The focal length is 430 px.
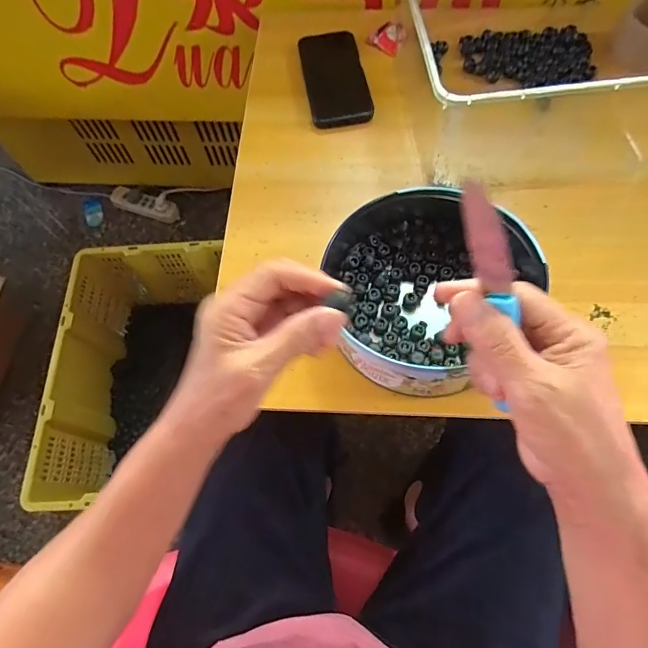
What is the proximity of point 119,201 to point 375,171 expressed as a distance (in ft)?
2.861

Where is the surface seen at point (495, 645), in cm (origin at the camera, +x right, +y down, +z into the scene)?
(15.7, 29.3, 39.0)

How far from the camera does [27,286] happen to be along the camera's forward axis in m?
1.040

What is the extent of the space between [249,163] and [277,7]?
0.925 feet

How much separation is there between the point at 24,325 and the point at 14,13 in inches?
32.21

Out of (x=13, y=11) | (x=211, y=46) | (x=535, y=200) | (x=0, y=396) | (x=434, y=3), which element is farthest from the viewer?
(x=13, y=11)

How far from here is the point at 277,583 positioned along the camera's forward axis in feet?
1.534

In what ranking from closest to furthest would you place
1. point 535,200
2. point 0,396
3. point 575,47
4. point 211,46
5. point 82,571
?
point 82,571 → point 535,200 → point 575,47 → point 211,46 → point 0,396

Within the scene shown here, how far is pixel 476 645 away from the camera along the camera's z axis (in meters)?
0.401

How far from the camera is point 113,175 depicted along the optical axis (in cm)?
110.4

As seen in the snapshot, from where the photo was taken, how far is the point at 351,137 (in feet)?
1.742

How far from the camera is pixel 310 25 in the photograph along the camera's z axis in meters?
0.608

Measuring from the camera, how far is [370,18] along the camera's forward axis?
2.042 feet

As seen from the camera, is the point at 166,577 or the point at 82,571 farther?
the point at 166,577

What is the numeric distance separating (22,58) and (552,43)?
1355 millimetres

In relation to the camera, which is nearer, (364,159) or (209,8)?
(364,159)

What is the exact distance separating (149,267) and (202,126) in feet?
1.168

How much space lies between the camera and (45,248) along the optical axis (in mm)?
1112

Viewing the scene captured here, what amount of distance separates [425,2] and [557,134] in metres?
0.297

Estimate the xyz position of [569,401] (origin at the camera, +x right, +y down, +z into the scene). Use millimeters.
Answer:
(125, 39, 218)

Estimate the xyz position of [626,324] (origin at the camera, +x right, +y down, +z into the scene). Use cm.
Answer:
(30.0, 0.0, 42.5)

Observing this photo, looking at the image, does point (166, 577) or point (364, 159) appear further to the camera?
point (364, 159)

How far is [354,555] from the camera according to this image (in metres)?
0.587
